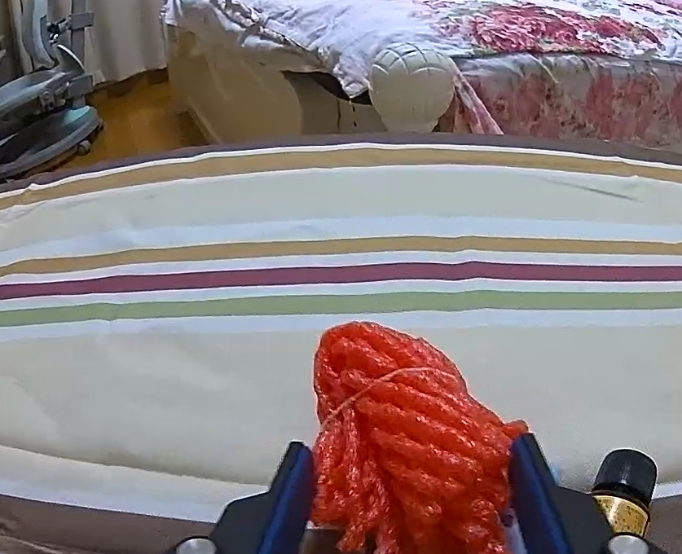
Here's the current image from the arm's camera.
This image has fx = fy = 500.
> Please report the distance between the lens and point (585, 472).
Point (585, 472) sits about 14.3 centimeters away.
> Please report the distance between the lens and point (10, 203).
Point (10, 203) sits about 32.3 centimeters away.
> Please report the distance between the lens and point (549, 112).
Point (549, 112) sits about 65.2 centimeters away.
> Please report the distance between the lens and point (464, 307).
Point (464, 307) sits about 20.7 centimeters away.
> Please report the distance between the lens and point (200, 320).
Point (200, 320) sits about 21.2 centimeters away.
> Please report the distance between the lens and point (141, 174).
Point (141, 174) sits about 32.3 centimeters away.
